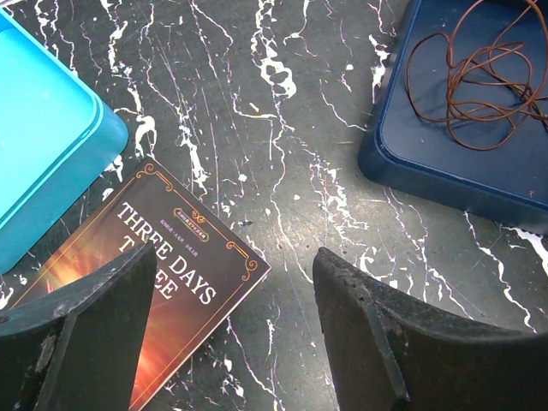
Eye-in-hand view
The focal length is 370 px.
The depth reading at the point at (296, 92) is 33.1 centimetres.
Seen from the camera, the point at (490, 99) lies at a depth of 32.7 centimetres.
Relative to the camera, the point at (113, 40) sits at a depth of 34.1 centimetres.
